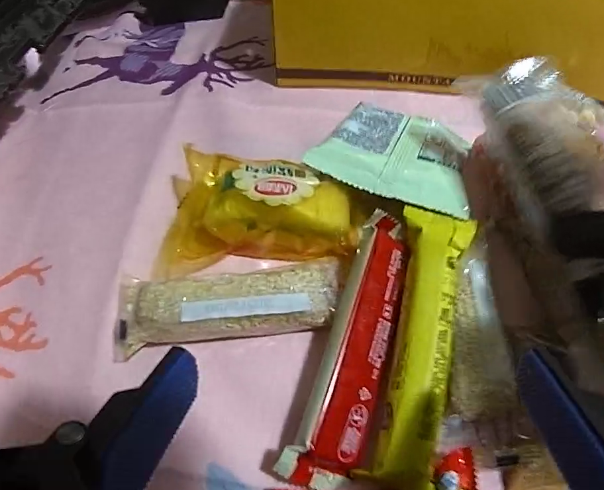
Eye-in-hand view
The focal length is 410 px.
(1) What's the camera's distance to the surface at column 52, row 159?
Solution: 11.0 inches
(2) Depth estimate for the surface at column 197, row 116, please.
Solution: 11.5 inches
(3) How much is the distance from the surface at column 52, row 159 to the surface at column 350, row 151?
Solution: 9.4 inches
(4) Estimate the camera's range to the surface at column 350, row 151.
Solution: 8.4 inches
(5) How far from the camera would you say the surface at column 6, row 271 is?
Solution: 8.7 inches
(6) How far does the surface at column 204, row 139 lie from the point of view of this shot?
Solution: 10.9 inches
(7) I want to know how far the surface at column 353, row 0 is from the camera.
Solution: 9.5 inches
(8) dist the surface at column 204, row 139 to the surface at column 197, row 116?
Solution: 1.2 inches
